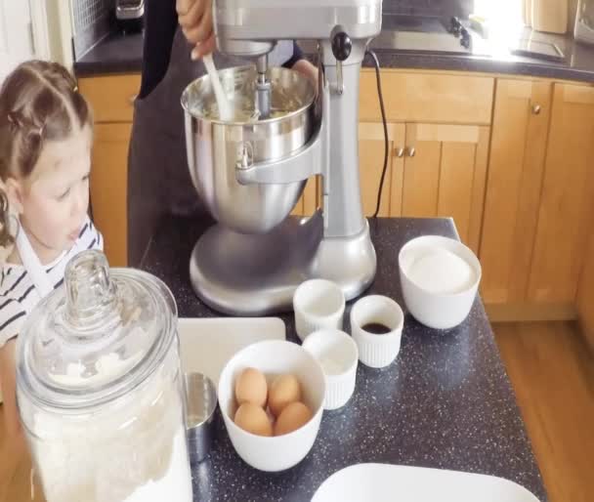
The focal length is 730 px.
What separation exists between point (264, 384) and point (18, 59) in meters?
1.30

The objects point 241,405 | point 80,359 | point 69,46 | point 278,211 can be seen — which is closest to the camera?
point 80,359

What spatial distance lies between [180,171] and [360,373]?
0.57m

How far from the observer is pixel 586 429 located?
6.15 ft

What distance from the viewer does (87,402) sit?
1.64 ft

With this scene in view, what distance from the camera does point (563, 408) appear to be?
194 cm

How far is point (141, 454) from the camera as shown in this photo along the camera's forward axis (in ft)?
1.87

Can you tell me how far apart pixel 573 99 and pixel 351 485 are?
4.89 feet

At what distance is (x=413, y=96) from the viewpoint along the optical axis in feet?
6.28

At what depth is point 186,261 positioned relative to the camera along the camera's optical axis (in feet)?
3.38

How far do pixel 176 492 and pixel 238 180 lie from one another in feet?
1.18

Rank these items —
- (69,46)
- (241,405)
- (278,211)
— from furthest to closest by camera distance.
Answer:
(69,46) → (278,211) → (241,405)

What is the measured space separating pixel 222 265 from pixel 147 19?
525 mm

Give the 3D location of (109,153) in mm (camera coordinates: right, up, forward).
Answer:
(-519, 270, 2037)

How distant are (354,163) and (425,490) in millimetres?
402

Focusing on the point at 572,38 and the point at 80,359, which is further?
the point at 572,38

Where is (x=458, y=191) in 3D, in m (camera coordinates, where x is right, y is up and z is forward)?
(0.46, 0.17, 2.08)

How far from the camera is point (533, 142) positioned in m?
1.97

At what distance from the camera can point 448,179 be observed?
206cm

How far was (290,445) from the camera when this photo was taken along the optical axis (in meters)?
0.66

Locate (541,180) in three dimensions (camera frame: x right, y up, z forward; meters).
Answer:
(0.68, 0.20, 2.03)

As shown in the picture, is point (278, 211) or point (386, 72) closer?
point (278, 211)

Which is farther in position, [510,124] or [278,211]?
[510,124]
